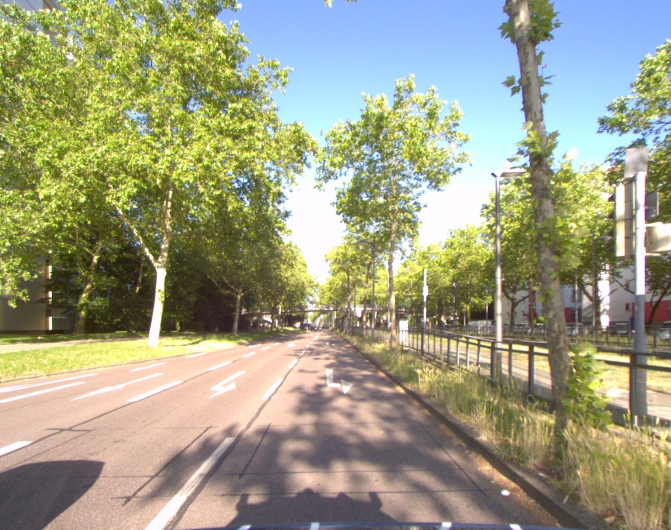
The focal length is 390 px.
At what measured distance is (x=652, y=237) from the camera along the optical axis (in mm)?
5930

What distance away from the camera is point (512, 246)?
102 feet

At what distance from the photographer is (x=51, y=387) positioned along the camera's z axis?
10561mm

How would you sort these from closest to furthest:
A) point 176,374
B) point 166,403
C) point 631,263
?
1. point 631,263
2. point 166,403
3. point 176,374

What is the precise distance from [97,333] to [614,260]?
3849cm

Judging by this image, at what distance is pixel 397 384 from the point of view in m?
9.28

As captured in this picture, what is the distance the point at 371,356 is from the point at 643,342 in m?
11.4

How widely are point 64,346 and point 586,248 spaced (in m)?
23.2

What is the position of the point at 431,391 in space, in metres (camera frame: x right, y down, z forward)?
(1.87, 2.52, 7.58)

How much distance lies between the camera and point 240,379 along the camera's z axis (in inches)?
468

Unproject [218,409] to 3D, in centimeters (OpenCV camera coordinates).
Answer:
(-246, 295, 751)

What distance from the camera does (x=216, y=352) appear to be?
23.6 meters

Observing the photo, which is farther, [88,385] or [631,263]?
[88,385]

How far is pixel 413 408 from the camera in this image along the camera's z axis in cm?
707

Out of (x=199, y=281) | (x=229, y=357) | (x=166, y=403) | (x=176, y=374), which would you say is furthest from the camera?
(x=199, y=281)

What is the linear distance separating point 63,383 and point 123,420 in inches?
255

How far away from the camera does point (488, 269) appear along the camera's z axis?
42810 millimetres

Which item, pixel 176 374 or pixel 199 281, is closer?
pixel 176 374

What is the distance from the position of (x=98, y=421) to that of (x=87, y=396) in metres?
3.23

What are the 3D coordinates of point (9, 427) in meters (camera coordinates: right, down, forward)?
(-5.95, 2.91, 6.35)

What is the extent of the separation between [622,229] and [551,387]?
10.6 ft

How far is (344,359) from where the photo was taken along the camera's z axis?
1766 cm

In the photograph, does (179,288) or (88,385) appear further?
(179,288)
